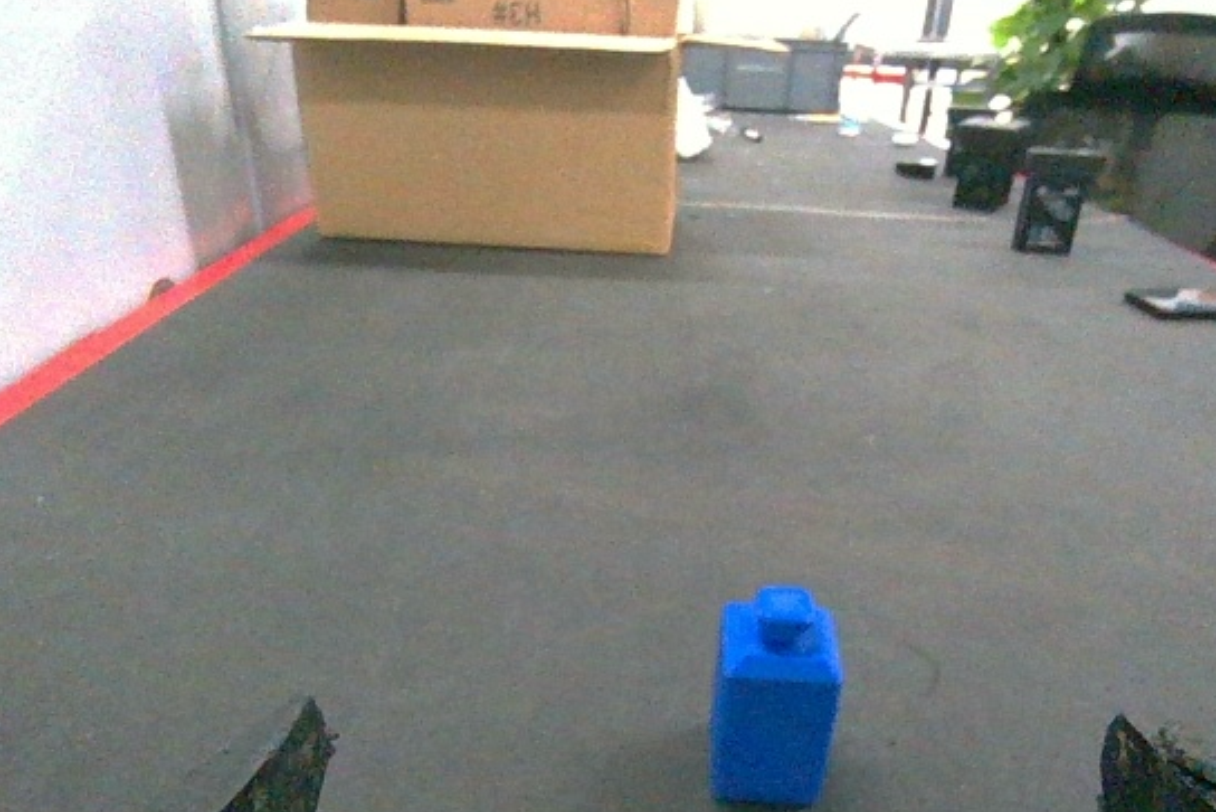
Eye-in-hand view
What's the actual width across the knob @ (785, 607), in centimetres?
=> My estimate is 2.1 cm.
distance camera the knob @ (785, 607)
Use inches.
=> Roughly 13.5 in.
